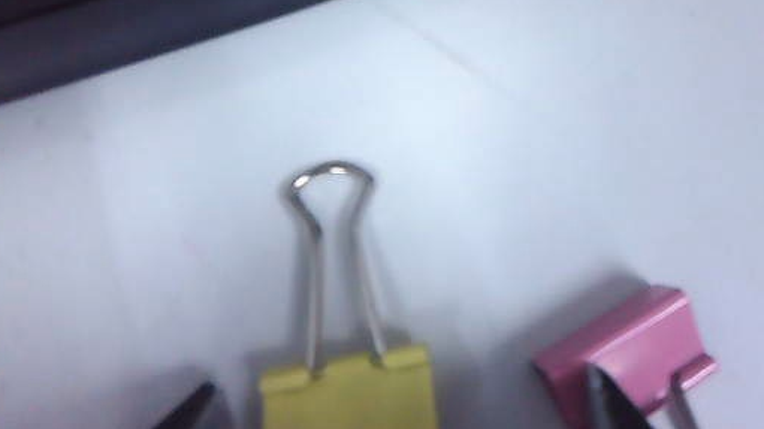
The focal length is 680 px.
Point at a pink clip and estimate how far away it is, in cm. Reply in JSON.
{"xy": [646, 341], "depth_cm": 10.2}
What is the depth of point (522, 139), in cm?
11.5
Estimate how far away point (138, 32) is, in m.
0.102
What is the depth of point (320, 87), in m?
0.116
